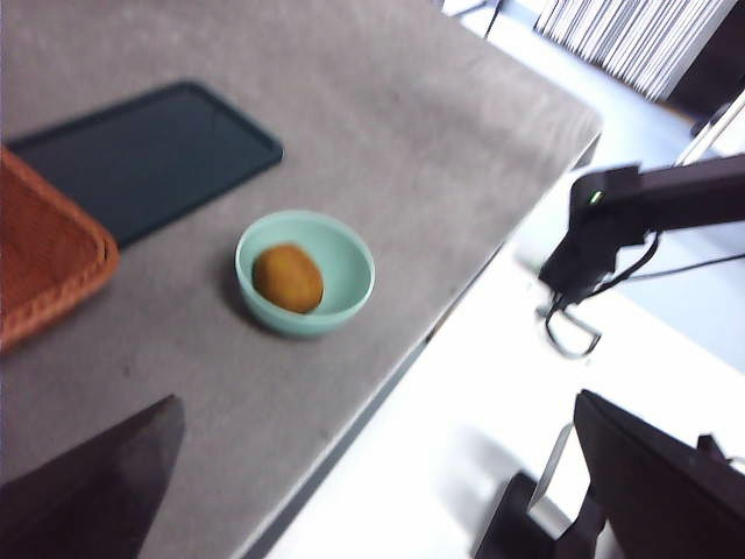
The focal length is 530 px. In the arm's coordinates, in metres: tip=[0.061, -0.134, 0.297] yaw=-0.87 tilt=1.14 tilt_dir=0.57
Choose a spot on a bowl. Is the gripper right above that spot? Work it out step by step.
Bowl: pixel (342, 256)
Going straight down, the gripper lands: below the picture
Error right in the picture ≈ 0.027 m
Error up in the picture ≈ 0.298 m
Picture right, in the arm's axes = (cos(yaw), sin(yaw)) = (cos(-0.87), sin(-0.87)) = (0.645, -0.764)
Picture up, in the arm's axes = (-sin(yaw), cos(yaw)) = (0.764, 0.645)
Move = error right × picture right + error up × picture up = 0.027 × (0.645, -0.764) + 0.298 × (0.764, 0.645) = (0.245, 0.172) m
Target = tip + move = (0.061, -0.134) + (0.245, 0.172) = (0.306, 0.038) m
Length of the move = √(0.245² + 0.172²) = 0.299 m
Lined up (within 0.02 m)? 0.299 ≥ 0.02, so no
